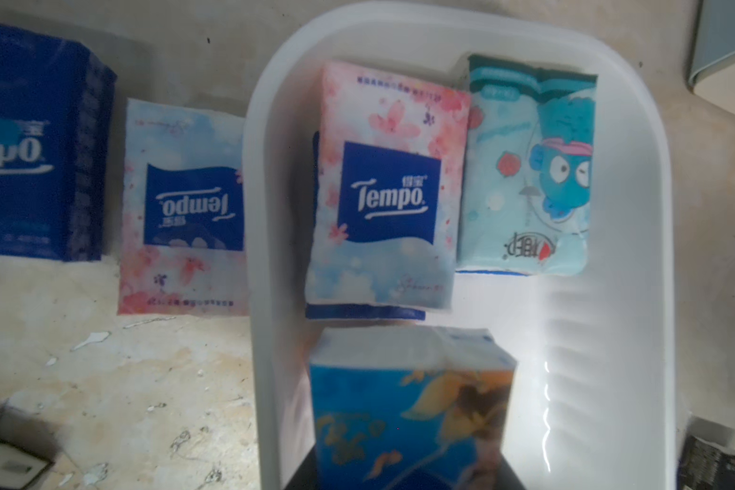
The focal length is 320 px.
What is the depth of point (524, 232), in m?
0.121
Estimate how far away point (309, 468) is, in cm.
7.6
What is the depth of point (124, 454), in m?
0.141
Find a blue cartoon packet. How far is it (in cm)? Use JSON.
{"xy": [525, 197], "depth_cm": 12.1}
